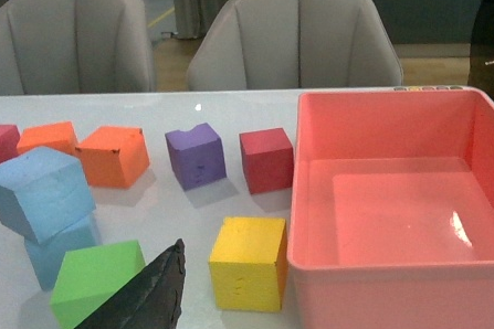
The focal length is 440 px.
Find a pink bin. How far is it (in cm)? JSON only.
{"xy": [429, 213], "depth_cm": 53.0}
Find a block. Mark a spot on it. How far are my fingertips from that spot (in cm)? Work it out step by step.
Where the fingertips would meet: at (348, 250), depth ≈ 10.0 cm
Block: at (248, 257), depth ≈ 38.1 cm
Ahead = object depth − fingertip depth = 38.1 − 10.0 = 28.1 cm
Right of the fingertips ≈ -6.5 cm
Down from the fingertips ≈ 6.9 cm
Total distance = √(ahead² + right² + down²) = √(28.1² + (-6.5)² + 6.9²) = 29.7 cm
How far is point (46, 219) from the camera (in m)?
0.407
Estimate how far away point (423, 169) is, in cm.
61.3
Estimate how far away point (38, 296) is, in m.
0.432
